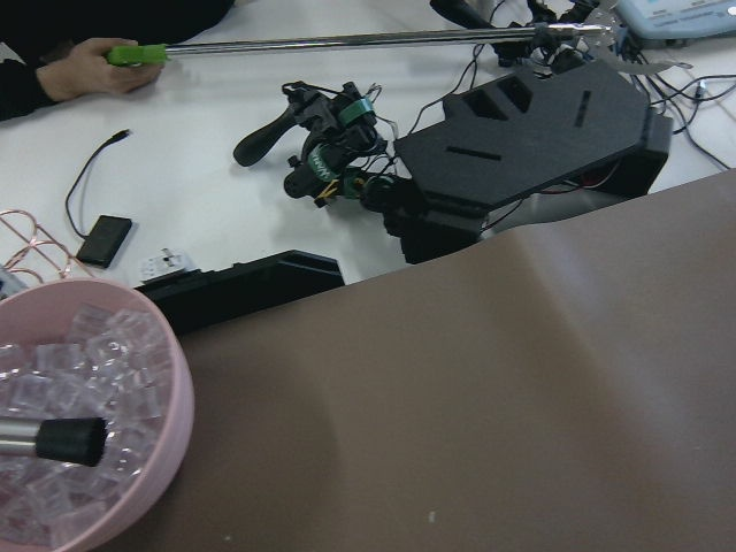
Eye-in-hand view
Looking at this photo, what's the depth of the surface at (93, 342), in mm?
404 millimetres
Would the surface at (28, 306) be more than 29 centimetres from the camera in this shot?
Yep
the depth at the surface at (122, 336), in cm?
39.9 centimetres
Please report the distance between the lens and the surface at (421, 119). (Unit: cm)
72.7 centimetres
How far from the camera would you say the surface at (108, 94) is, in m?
0.831 metres
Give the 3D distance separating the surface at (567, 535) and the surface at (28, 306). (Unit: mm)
422 millimetres
